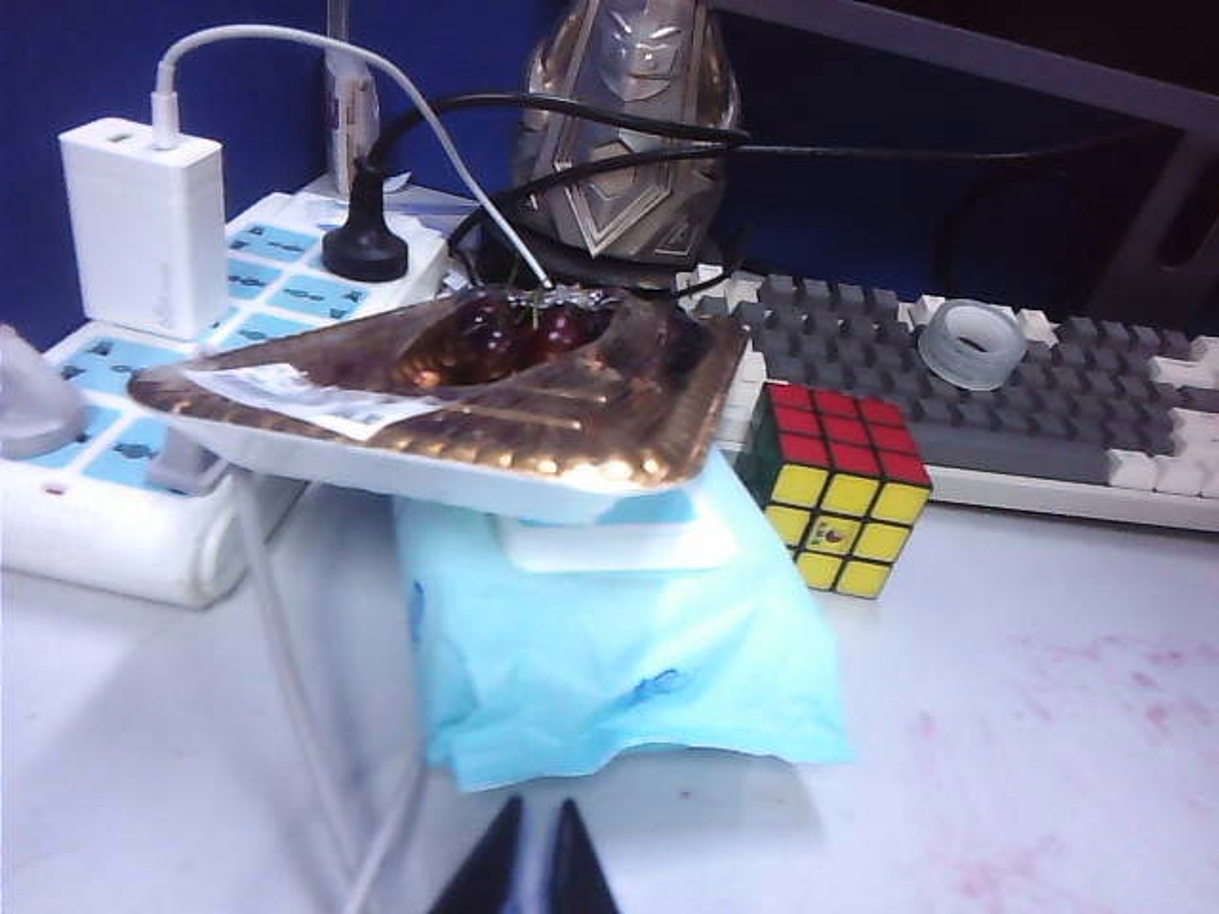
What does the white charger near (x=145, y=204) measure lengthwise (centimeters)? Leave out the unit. 7.3
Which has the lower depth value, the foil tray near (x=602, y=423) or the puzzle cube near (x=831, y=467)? foil tray
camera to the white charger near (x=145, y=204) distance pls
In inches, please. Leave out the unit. 11.9
